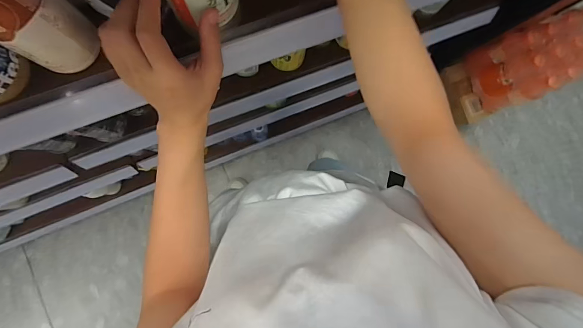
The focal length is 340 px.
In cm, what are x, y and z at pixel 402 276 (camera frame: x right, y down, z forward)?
(7.2, 7.1, 21.9)

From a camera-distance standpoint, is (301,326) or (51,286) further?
(51,286)

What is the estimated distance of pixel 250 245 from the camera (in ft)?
1.090

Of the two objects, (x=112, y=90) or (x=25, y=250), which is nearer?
(x=112, y=90)

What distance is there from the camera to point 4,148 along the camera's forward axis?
1.186 feet

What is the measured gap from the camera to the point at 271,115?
1.023 meters

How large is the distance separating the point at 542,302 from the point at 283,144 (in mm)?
1275

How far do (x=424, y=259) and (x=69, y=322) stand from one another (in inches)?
69.26

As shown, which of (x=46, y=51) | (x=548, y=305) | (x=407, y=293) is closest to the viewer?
(x=548, y=305)

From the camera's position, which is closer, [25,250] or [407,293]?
[407,293]

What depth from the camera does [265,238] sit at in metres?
0.344

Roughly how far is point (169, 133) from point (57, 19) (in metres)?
0.127

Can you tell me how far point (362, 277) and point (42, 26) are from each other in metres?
0.293

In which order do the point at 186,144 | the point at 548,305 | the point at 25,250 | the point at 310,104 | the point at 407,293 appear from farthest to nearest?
1. the point at 25,250
2. the point at 310,104
3. the point at 186,144
4. the point at 407,293
5. the point at 548,305

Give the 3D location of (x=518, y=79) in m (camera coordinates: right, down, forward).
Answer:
(0.610, -0.227, 0.872)

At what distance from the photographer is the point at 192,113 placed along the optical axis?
315 mm

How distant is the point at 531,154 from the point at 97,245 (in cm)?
200.9

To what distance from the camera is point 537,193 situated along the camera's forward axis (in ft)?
5.356

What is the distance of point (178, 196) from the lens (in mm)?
359

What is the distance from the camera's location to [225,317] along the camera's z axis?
0.824 ft

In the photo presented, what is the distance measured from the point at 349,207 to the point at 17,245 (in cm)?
161.2

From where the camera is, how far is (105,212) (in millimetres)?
1437

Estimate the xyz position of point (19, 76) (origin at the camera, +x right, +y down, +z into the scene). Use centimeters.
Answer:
(-25.0, -8.2, 31.0)
